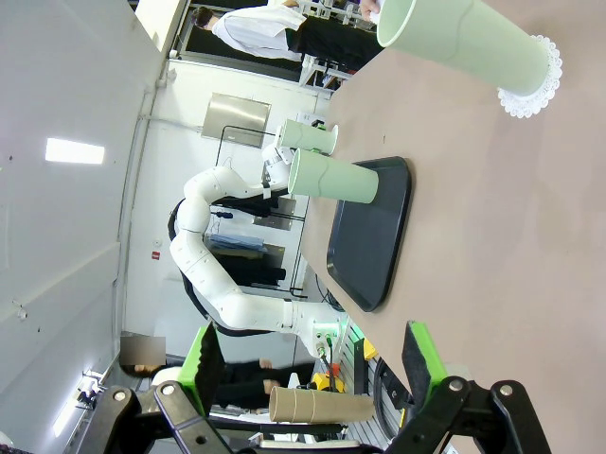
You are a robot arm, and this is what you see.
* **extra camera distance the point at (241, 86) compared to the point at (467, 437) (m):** 3.89
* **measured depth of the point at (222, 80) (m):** 4.13
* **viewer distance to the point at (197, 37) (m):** 4.06
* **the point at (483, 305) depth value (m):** 0.31
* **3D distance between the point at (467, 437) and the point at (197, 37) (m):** 5.10
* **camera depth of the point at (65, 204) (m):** 2.47
